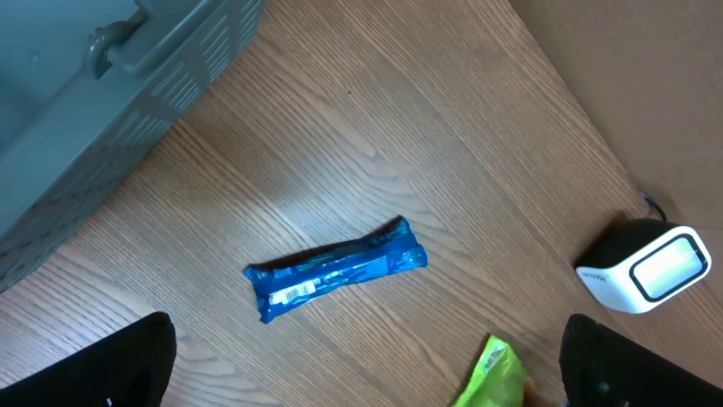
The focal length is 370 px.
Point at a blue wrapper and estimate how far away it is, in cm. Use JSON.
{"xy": [353, 261], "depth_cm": 39.5}
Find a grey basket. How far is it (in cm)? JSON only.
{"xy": [76, 148], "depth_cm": 15.1}
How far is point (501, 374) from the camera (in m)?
0.497
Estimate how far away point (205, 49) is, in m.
0.220
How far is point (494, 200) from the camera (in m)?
0.472
